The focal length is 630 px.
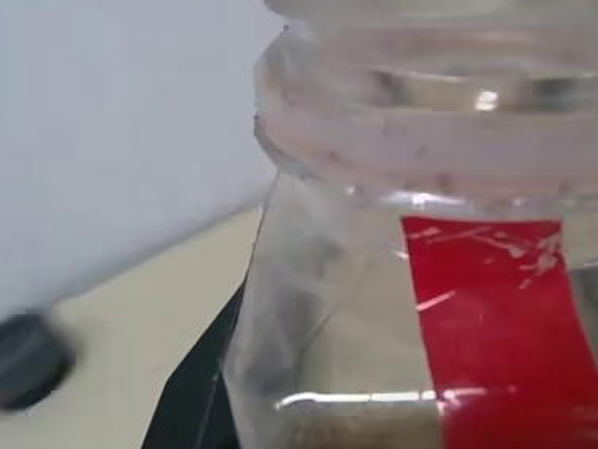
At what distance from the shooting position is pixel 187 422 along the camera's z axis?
2.66 inches

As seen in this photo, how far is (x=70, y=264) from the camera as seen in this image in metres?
0.490

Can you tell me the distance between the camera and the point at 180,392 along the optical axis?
0.236 ft

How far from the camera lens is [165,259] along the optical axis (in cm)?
50.4
